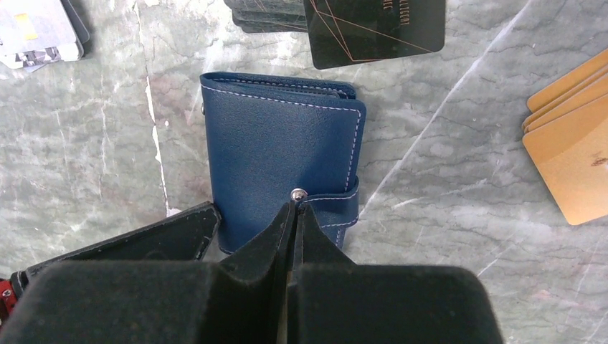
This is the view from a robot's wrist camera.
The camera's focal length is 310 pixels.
Does point (252, 204) lie farther from the camera than point (383, 94)? Yes.
For this image, determine the depth of point (241, 26). In m, please. Leave out the unit. 0.138
How much distance separates the camera from point (225, 163)? In m, please. Leave out the unit. 0.160
does point (216, 185) sit further than 0.3 m away from the lens No.
what's the real distance point (225, 163) to point (241, 26)
In m, please. Leave out the unit. 0.066
How far from the camera would you say point (474, 179) is? In m, please. Leave out the unit. 0.149
How much distance lies between point (270, 202) and point (216, 185), point to point? In m, please. Leave out the unit. 0.032
